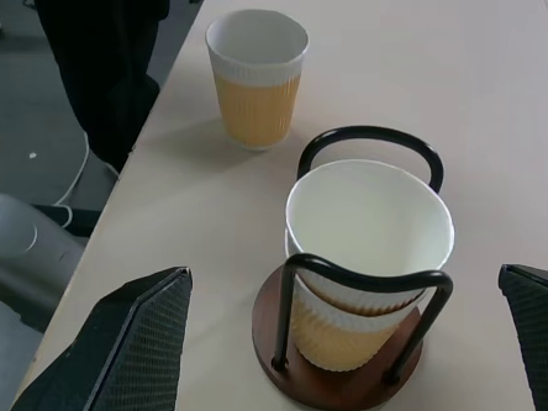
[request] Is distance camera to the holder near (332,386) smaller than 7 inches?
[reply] no
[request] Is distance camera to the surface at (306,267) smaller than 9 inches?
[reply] yes
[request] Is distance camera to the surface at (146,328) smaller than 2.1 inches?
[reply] no
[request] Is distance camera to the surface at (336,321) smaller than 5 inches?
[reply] no
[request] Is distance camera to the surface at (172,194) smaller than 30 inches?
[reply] yes
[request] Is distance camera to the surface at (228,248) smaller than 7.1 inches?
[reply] no
